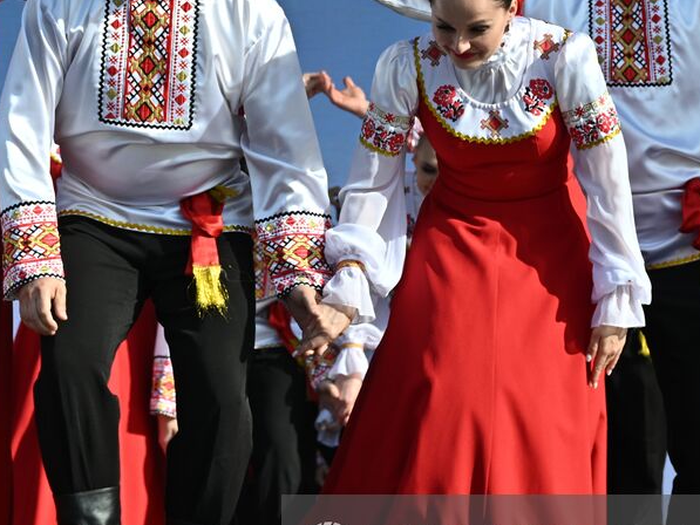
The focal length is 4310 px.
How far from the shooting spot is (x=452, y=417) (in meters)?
6.96

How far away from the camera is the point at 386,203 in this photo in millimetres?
7407

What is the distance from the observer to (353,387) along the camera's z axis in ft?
29.1

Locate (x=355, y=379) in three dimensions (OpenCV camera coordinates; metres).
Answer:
(0.01, 0.24, 8.83)

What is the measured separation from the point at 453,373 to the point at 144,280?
57 cm

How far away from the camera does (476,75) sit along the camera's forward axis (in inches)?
284

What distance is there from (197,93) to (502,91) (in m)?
0.52

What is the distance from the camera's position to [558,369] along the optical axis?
23.3ft

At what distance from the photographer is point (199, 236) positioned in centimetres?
708

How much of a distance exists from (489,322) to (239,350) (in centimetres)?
41

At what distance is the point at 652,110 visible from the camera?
8124 millimetres

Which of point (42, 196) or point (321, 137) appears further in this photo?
point (321, 137)

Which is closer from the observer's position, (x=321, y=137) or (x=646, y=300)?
(x=646, y=300)

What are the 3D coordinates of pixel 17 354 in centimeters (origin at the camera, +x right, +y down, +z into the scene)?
(-63, 17, 810)

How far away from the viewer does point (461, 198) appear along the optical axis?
7.32 metres

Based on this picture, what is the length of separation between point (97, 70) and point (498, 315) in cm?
77

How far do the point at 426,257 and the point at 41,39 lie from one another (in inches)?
29.4

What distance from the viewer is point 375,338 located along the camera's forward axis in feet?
30.7

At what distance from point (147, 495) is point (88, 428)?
1964mm

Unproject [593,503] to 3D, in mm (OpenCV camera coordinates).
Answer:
(399, 394, 7067)
